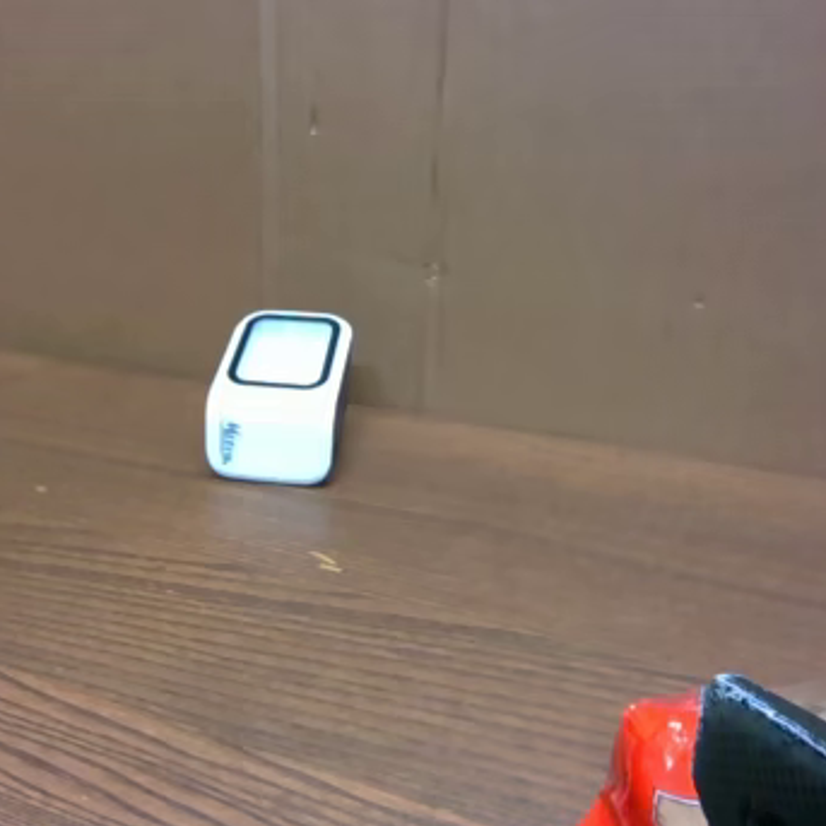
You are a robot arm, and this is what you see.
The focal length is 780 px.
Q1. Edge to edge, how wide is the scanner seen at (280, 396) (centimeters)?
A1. Best guess: 9.4cm.

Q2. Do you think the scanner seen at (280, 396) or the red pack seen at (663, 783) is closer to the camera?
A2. The red pack, I think.

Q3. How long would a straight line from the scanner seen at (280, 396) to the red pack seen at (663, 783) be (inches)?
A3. Approximately 13.5in.

